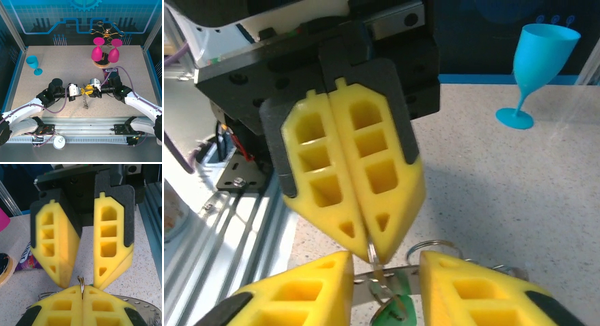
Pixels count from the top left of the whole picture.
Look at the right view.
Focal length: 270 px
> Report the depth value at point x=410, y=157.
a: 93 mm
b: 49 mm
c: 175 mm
a
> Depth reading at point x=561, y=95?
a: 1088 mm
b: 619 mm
b
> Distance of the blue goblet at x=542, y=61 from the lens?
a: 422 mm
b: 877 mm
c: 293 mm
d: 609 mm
a
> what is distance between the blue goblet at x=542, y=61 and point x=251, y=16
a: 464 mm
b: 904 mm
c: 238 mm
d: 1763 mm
a
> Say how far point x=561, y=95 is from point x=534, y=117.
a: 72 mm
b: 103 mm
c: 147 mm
c
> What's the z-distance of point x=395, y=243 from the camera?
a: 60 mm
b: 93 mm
b
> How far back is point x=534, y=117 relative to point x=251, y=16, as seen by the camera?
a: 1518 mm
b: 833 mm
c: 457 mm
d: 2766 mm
c
